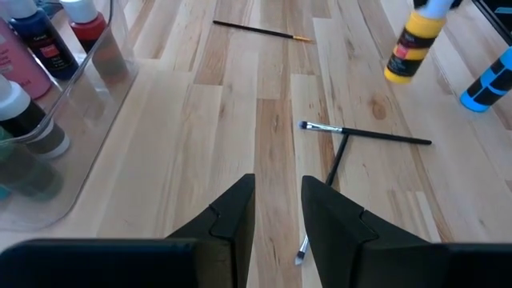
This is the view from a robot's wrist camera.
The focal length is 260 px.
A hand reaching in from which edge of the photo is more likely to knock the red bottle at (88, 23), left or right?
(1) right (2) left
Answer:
(2)
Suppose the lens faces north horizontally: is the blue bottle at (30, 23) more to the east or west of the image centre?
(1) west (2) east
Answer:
(1)
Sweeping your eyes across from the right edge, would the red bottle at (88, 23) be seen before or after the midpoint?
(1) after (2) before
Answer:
(1)
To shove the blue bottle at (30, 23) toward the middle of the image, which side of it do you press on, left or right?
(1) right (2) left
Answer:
(2)
